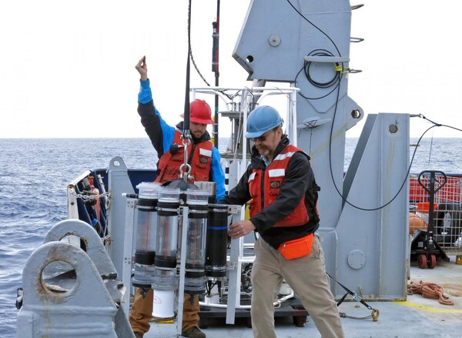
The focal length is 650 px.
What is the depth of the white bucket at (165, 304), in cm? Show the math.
Edges: (163, 290), (163, 318)
Real size ≈ 16.8 cm
Apparent size = 318 − 290 = 28 px
Distance from the camera = focal length × real size ÷ apparent size = 650 × 16.8 ÷ 28 = 390.0 cm
